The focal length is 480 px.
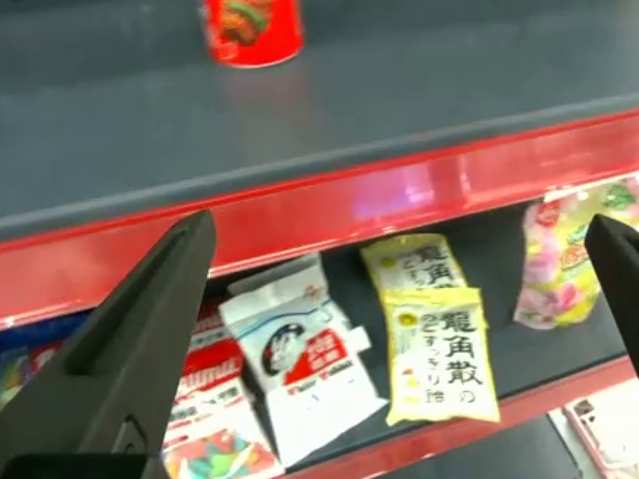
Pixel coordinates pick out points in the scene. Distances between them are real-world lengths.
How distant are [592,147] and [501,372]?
1.345 ft

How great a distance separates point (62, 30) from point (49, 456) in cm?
43.5

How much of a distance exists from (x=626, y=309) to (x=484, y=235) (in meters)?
0.685

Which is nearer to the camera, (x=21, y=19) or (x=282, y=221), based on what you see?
(x=282, y=221)

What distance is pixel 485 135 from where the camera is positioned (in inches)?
10.31

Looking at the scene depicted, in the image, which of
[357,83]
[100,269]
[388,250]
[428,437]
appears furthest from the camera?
[388,250]

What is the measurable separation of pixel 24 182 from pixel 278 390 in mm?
389

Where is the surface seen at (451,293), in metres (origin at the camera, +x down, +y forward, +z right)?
(0.076, 0.670, 0.189)

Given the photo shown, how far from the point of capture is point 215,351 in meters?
0.613

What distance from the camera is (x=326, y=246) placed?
26.2 centimetres

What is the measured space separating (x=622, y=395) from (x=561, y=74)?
37.17 inches

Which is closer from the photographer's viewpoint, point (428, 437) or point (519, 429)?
point (428, 437)

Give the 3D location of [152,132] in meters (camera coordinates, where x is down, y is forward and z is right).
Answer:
(-0.061, 0.290, -0.096)

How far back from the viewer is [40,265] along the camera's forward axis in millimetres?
242

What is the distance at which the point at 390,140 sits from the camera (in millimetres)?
260

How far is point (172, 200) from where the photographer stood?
246 mm

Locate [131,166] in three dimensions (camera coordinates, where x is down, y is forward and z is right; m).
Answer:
(-0.038, 0.266, -0.099)

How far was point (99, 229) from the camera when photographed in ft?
0.791

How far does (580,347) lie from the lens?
0.619 meters

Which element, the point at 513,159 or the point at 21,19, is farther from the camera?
the point at 21,19

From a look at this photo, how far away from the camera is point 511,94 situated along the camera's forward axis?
0.939 ft

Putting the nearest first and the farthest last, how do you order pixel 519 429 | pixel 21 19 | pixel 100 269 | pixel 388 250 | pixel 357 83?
pixel 100 269
pixel 357 83
pixel 21 19
pixel 388 250
pixel 519 429

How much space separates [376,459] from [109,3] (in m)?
0.545
